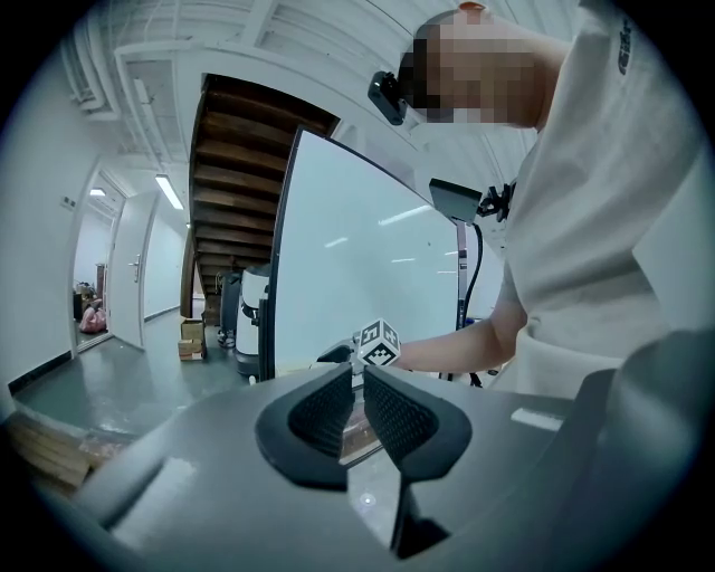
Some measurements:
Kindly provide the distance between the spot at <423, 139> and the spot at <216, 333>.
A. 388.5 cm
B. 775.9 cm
A
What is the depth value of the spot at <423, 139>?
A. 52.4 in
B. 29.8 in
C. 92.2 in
A
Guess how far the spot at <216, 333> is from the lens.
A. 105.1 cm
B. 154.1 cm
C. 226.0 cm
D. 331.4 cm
C
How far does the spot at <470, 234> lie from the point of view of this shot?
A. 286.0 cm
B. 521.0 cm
B
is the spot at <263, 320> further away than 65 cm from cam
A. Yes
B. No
B
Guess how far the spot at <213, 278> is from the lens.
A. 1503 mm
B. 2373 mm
B
